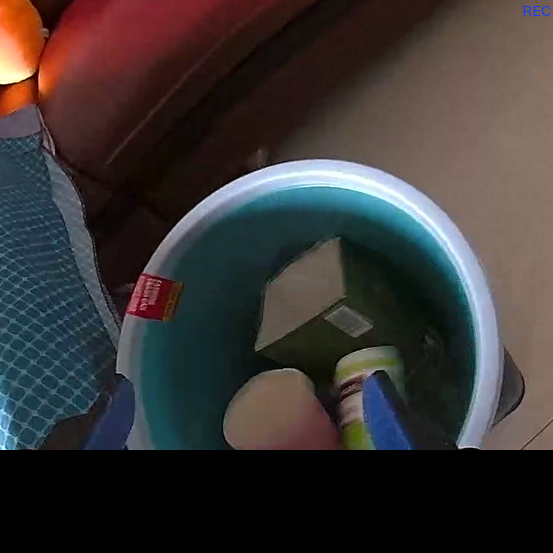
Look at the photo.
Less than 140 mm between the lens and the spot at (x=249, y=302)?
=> no
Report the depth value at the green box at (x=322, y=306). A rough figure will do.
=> Roughly 279 mm.
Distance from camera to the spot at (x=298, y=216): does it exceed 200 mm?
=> yes
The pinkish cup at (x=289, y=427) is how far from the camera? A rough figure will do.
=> 228 mm, roughly.
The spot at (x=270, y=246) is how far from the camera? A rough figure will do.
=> 305 mm.
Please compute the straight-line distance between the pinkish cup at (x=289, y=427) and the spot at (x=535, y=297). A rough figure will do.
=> roughly 475 mm
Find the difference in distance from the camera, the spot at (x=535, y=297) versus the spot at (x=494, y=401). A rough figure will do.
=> 366 mm behind.
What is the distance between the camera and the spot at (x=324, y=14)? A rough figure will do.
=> I'd estimate 574 mm.
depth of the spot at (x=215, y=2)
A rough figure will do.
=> Its depth is about 485 mm.
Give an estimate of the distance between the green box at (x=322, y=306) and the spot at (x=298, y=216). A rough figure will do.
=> Best guess: 64 mm.
